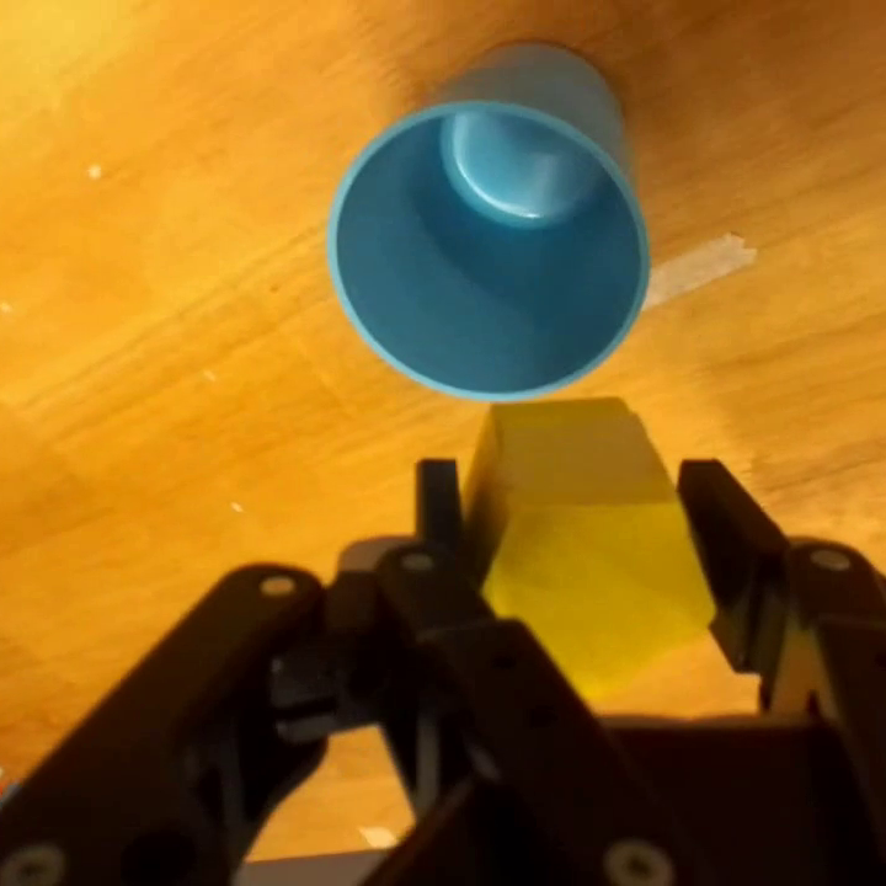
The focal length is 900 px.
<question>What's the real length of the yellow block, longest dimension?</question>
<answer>Roughly 4.9 centimetres.</answer>
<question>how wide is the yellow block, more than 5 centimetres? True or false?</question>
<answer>False.</answer>
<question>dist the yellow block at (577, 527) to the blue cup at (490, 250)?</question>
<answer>Roughly 15.5 centimetres.</answer>
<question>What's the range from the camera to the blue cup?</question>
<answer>Roughly 27.3 centimetres.</answer>
